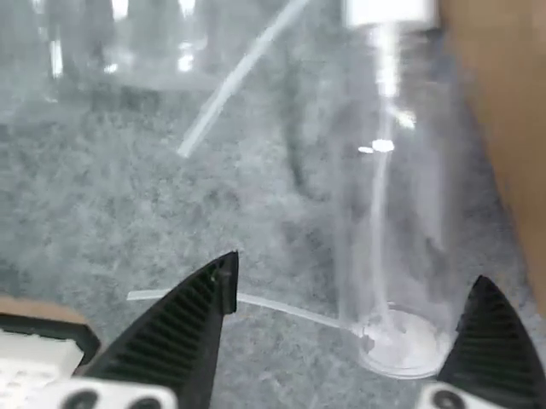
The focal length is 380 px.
Can you tell if pixel (51,194) is closer to the camera than the loose tube near (290,309)? Reply YES or NO. YES
Which is at less depth: pixel (200,170) or pixel (276,315)? pixel (200,170)
Next, the distance between the loose tube near (290,309) and pixel (51,194). (in inches) Round it. 4 in
How much distance separates the camera from the capped bottle near (384,196), in inches? Round it. 6 in
Tell me the distance between the camera and pixel (301,52). (in inches) Round it. 5 in
Where along the depth axis is pixel (316,325), counting from the camera, in inches? Round it. 7 in
ok so pixel (52,230) and pixel (2,71), which one is further away from the camera in this shot pixel (52,230)
